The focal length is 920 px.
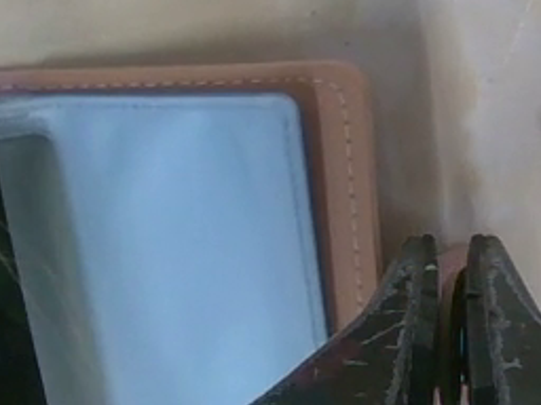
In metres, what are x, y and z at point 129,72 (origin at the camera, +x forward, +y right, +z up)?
(0.161, -0.023, 0.022)

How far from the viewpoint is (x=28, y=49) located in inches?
6.46

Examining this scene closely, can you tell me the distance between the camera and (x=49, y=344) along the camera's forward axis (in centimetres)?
17.2

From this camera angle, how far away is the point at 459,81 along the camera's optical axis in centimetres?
15.1

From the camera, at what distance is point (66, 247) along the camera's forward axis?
16.8 cm

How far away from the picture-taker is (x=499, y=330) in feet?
0.324

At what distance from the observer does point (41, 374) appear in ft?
0.568

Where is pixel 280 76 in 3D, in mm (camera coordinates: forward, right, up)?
(156, 2, 21)

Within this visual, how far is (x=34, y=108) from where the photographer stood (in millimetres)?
162

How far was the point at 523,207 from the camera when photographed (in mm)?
156

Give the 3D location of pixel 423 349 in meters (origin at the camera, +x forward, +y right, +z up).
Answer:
(0.096, 0.016, -0.015)

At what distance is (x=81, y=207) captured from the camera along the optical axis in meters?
0.165

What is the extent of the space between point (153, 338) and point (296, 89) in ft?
0.168
